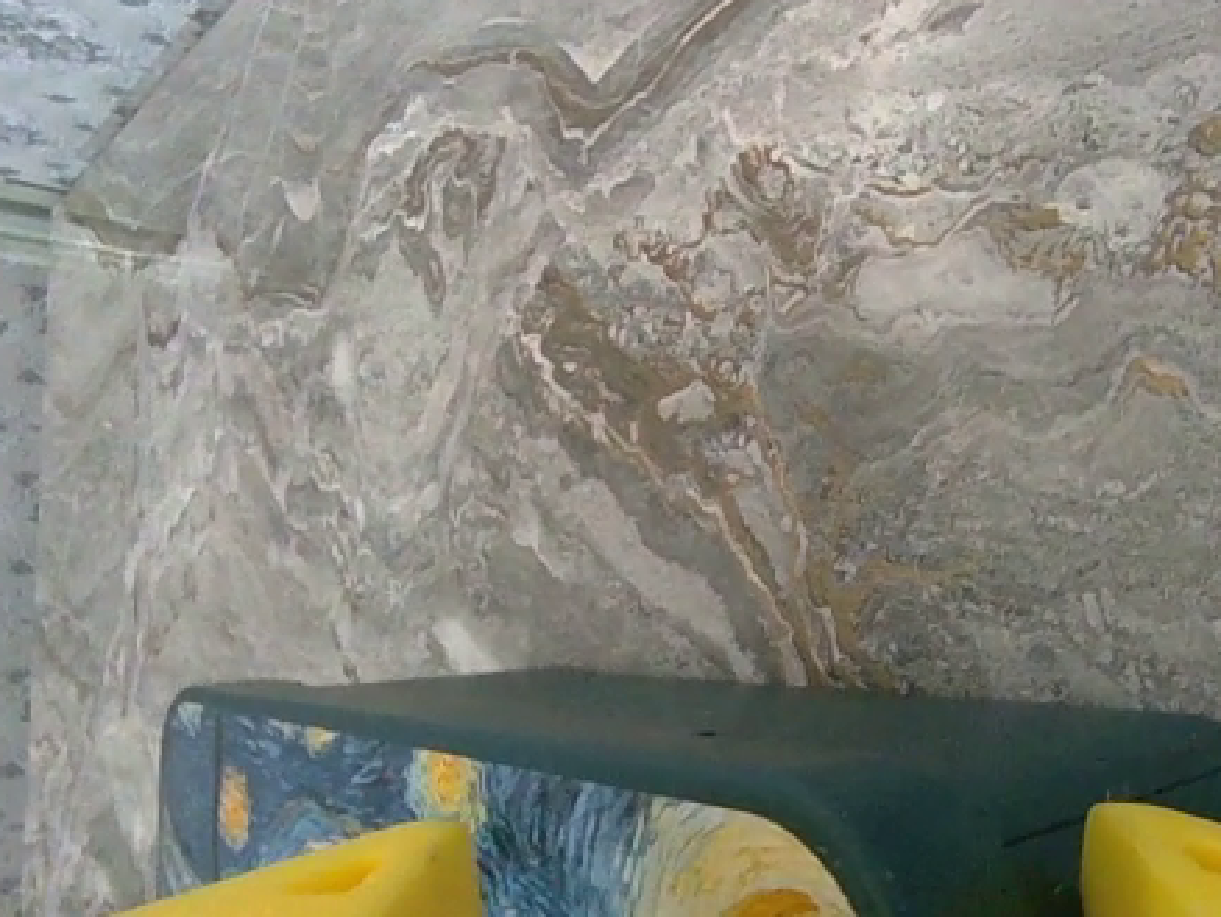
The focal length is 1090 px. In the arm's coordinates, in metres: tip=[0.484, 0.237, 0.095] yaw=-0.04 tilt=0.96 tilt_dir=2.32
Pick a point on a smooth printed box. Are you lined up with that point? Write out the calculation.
Smooth printed box: at (678, 898)
Going straight down, the gripper lands at: (777, 867)
Error right in the picture ≈ -0.010 m
Error up in the picture ≈ -0.003 m
Picture right, in the arm's axes = (cos(yaw), sin(yaw)) = (cos(-0.04), sin(-0.04)) = (0.999, -0.040)
Picture up, in the arm's axes = (-sin(yaw), cos(yaw)) = (0.040, 0.999)
Move = error right × picture right + error up × picture up = -0.010 × (0.999, -0.040) + (-0.003) × (0.040, 0.999) = (-0.010, -0.003) m
Goal = tip + move = (0.484, 0.237) + (-0.010, -0.003) = (0.474, 0.234) m
Length of the move = √((-0.010)² + (-0.003)²) = 0.010 m
Lined up (within 0.02 m)? 0.010 < 0.02, so yes
